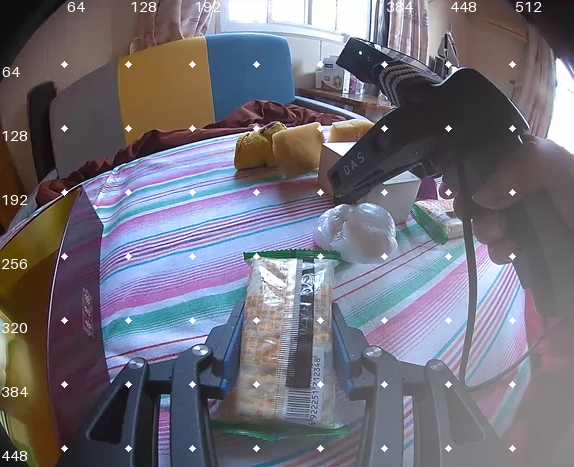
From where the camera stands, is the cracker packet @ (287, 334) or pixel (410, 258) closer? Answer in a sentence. The cracker packet @ (287, 334) is the nearer one.
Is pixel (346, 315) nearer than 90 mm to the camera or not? nope
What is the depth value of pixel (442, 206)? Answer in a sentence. That's 192 mm.
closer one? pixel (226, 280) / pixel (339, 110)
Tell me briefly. Closer: pixel (226, 280)
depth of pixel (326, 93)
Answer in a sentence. I'd estimate 882 mm.
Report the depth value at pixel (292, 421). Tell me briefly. Looks like 78 mm.
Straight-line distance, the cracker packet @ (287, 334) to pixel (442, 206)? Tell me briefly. roughly 213 mm
